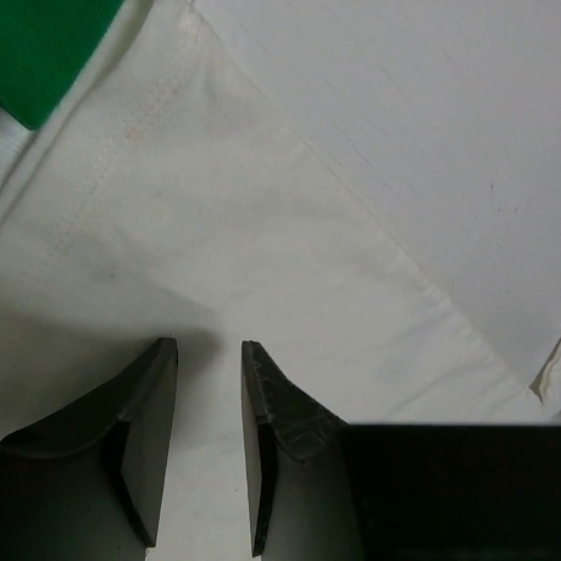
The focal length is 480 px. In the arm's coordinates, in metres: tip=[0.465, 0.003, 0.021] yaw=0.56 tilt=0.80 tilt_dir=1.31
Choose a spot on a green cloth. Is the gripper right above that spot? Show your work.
Green cloth: at (20, 51)
Spot straight below the gripper: (190, 340)
Error right in the picture ≈ -0.047 m
Error up in the picture ≈ 0.080 m
Picture right, in the arm's axes = (cos(yaw), sin(yaw)) = (cos(0.56), sin(0.56)) = (0.847, 0.531)
Picture up, in the arm's axes = (-sin(yaw), cos(yaw)) = (-0.531, 0.847)
Move = error right · picture right + error up · picture up = -0.047 · (0.847, 0.531) + 0.080 · (-0.531, 0.847) = (-0.082, 0.043) m
Target = tip + move = (0.465, 0.003) + (-0.082, 0.043) = (0.383, 0.046) m
Distance to move = √((-0.082)² + 0.043²) = 0.093 m
Lined up (within 0.02 m)? 0.093 ≥ 0.02, so no
